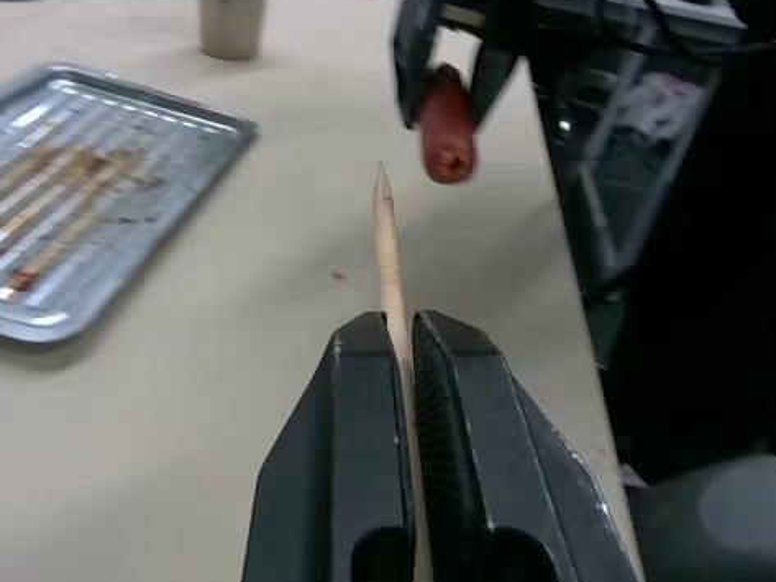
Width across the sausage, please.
1.9 cm
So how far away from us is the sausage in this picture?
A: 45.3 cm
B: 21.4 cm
B
